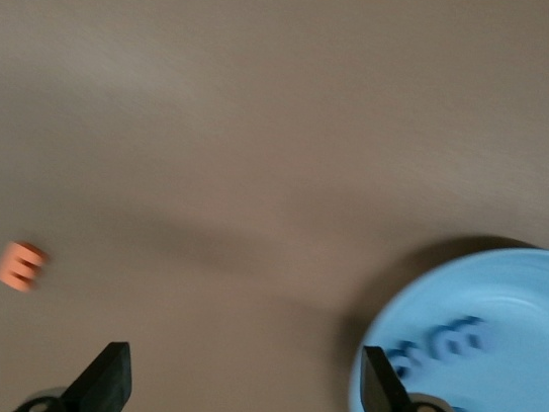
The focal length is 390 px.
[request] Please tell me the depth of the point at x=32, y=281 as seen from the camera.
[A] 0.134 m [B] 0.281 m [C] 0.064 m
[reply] B
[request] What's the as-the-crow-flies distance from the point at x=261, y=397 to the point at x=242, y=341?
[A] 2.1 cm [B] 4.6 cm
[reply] B
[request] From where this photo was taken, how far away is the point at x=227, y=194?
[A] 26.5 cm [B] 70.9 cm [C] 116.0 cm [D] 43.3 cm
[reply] A
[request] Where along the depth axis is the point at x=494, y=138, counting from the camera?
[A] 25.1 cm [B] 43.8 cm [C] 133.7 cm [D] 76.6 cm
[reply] A
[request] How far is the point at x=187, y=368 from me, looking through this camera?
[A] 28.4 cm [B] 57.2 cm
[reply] A
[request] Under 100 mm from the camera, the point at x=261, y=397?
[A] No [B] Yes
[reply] A
